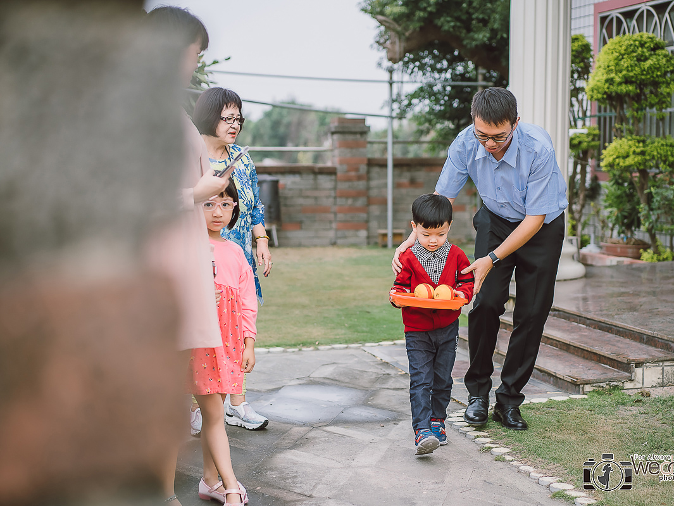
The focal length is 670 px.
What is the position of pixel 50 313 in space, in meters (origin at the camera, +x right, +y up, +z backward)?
(-0.15, -0.03, -0.36)

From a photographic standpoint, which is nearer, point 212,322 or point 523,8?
point 212,322

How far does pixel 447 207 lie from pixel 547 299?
0.73 metres

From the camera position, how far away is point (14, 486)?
38cm

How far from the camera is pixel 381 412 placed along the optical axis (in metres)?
3.45

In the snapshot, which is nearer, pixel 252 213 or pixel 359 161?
pixel 252 213

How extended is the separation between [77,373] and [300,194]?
442 inches

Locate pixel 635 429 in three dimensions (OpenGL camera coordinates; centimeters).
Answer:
(137, -81, -305)

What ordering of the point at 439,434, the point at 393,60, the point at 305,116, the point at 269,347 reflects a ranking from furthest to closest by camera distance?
1. the point at 305,116
2. the point at 393,60
3. the point at 269,347
4. the point at 439,434

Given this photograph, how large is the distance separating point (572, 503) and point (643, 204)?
6.00 m

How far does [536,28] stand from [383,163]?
6236mm

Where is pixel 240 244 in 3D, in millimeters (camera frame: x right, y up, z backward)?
(-445, 41, -3085)

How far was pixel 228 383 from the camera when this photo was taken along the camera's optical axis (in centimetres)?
228

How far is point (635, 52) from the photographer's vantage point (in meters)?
7.36

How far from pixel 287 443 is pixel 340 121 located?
357 inches

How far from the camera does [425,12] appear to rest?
417 inches

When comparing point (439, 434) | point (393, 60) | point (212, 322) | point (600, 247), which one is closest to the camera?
point (212, 322)

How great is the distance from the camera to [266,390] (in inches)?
152

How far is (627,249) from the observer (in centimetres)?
790

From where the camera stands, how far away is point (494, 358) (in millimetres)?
4453

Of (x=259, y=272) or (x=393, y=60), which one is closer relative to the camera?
(x=259, y=272)

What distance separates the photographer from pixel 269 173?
1139 centimetres

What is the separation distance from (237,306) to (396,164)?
372 inches
